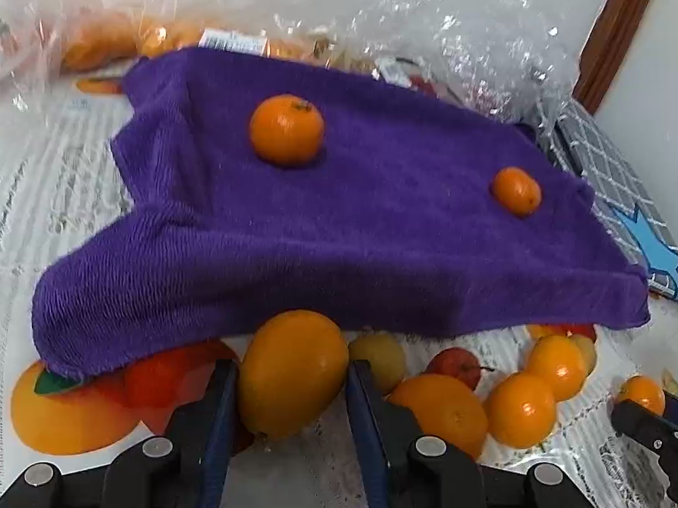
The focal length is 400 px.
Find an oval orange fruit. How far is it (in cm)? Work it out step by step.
Position in the image: (285, 127)
Edge pixels: (250, 118), (321, 142)
Size in pixels = √((321 − 250)² + (142 − 118)²) = 75 px
Real size ≈ 4.2 cm
Distance from the camera = focal length × real size ÷ size in pixels = 400 × 4.2 ÷ 75 = 22.4 cm
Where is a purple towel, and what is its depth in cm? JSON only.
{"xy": [390, 233], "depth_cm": 21.4}
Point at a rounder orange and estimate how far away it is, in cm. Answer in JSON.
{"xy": [520, 406], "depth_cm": 13.2}
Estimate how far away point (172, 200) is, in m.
0.140
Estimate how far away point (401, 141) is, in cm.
30.2
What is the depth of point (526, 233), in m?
0.262
